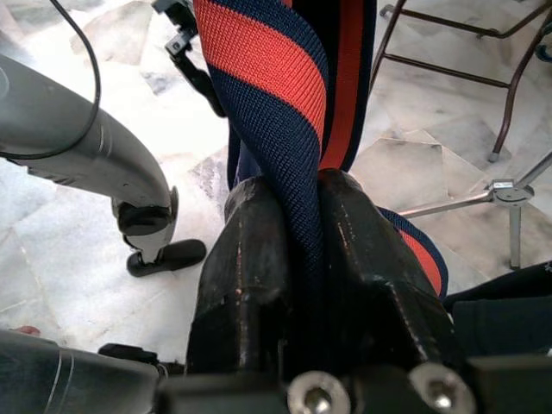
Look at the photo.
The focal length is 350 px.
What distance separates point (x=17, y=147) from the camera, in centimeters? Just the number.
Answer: 30.6
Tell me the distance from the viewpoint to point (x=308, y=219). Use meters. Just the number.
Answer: 0.068
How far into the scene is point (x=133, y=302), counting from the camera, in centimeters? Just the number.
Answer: 82.5
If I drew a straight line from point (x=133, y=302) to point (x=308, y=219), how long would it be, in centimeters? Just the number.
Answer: 86.4
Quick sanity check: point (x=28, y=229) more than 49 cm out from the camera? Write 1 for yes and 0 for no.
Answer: 1
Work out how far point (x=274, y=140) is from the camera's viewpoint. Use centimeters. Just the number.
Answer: 7.0
